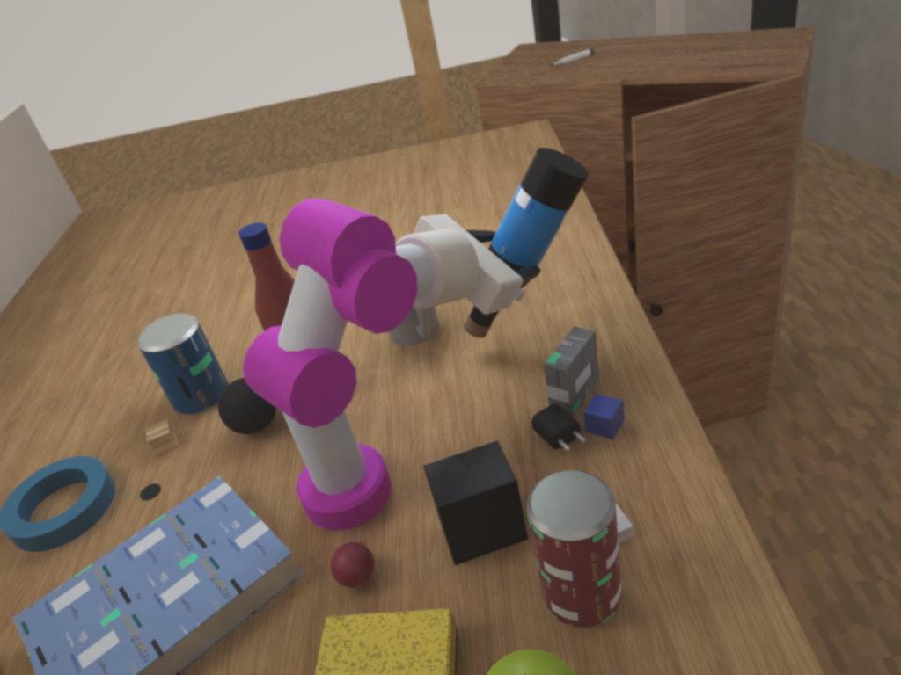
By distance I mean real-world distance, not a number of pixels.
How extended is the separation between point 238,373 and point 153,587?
35.1cm

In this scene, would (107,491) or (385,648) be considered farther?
(107,491)

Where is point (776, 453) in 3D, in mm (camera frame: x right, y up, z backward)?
(809, -287, -1770)

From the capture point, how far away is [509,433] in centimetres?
76.9

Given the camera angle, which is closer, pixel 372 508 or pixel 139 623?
pixel 139 623

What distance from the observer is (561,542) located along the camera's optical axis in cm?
51.2

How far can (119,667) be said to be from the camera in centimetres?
59.0

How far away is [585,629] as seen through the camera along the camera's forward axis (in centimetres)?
57.8

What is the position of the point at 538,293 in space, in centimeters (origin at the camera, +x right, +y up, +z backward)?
(11.9, 5.9, -96.9)

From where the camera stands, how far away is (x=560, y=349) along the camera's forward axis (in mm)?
756

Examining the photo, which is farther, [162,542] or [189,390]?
[189,390]

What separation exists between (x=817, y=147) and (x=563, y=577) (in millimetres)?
3014

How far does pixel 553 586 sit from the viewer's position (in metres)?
0.556

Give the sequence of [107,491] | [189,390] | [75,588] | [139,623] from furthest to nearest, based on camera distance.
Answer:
[189,390] > [107,491] > [75,588] > [139,623]

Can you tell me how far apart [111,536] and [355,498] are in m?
0.281

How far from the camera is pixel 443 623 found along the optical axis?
1.873 ft

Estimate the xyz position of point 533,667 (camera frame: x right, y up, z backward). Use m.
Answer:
(0.057, -0.227, -0.491)

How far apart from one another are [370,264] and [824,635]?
51.56 inches

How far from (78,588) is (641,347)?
639 millimetres

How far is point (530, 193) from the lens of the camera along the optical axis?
2.440 ft

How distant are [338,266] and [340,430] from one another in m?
0.165

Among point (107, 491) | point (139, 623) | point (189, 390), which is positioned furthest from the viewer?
point (189, 390)

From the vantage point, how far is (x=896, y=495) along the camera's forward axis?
1.615 meters
